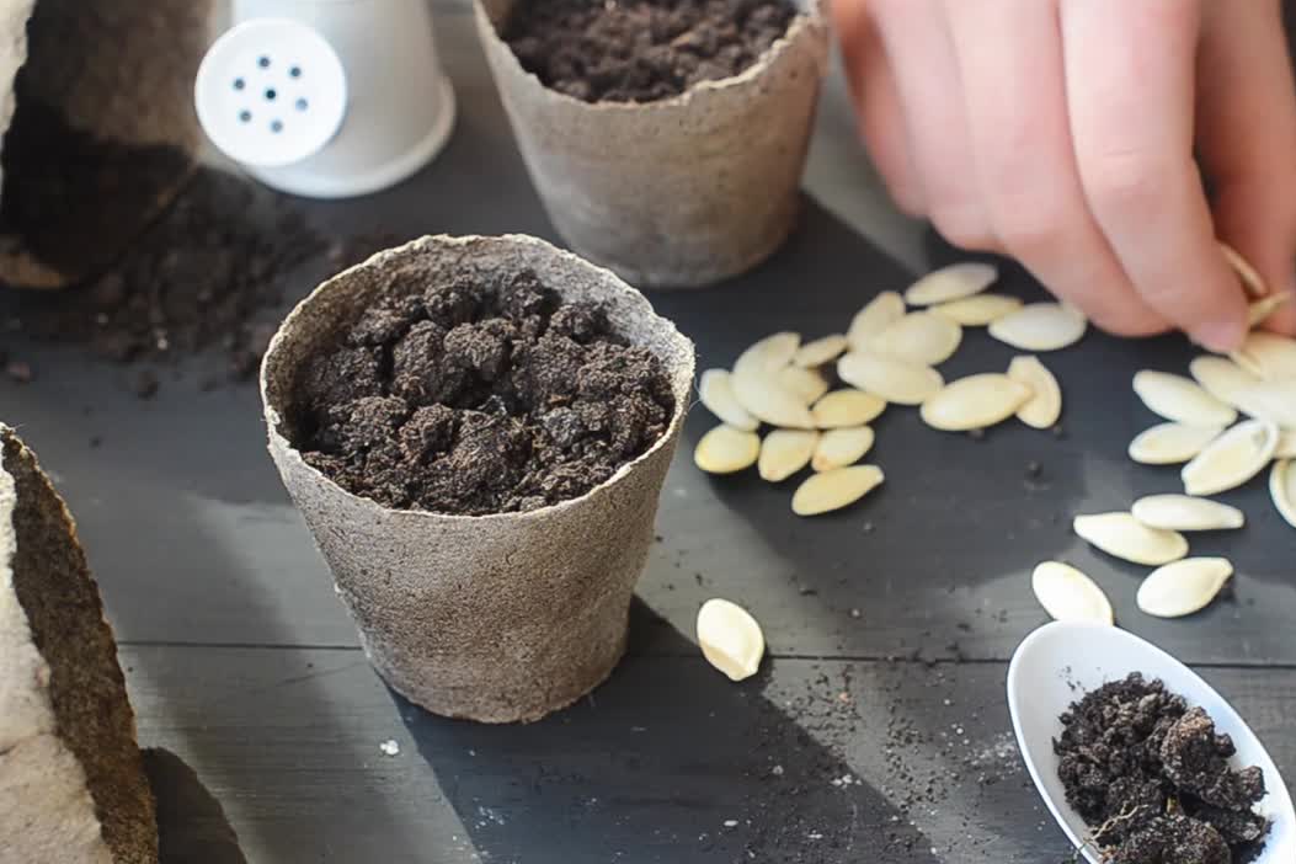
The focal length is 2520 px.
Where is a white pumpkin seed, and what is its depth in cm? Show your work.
Position in the image: (1130, 538)
Endpoints: (1073, 522), (1185, 554)
Span in pixels = √((1185 − 1073)² + (554 − 522)²) = 116 px
Actual span ≈ 2.2 cm
Depth = focal length × actual span ÷ span in pixels = 2520 × 2.2 ÷ 116 = 47.8 cm
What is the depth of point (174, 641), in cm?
45.9
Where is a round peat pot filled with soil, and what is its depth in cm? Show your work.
Position in the image: (479, 464)
Endpoints: (451, 236), (517, 719)
Span in pixels = √((517 − 451)² + (719 − 236)²) = 487 px
Actual span ≈ 8.2 cm
Depth = focal length × actual span ÷ span in pixels = 2520 × 8.2 ÷ 487 = 42.4 cm
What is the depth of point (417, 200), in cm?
53.9
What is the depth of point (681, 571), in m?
0.474
